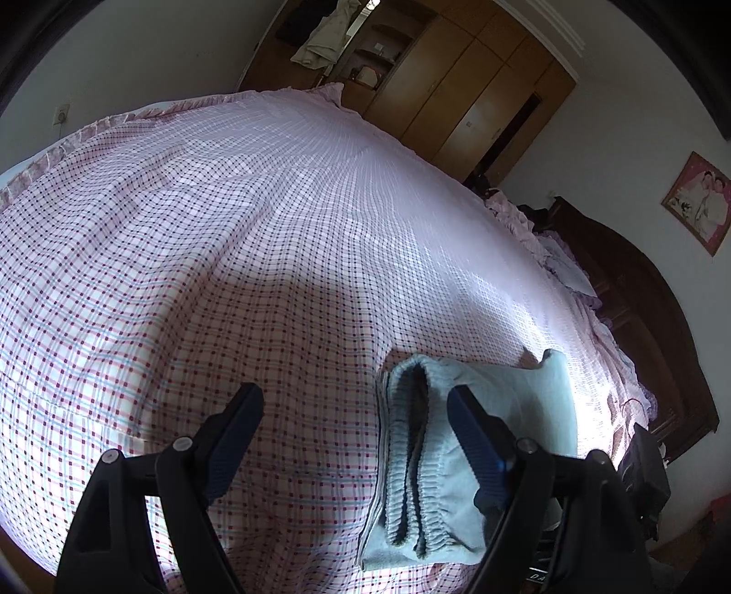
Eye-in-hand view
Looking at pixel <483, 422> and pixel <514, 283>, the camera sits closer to pixel <483, 422>.
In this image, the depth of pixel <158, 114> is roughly 23.3 cm.
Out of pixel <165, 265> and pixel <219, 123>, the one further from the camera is pixel <219, 123>.
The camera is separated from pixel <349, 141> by 58.4 cm.
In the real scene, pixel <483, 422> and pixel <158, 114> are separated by 45.5 cm, point to point.
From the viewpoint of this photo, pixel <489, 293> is 40.6 cm away.
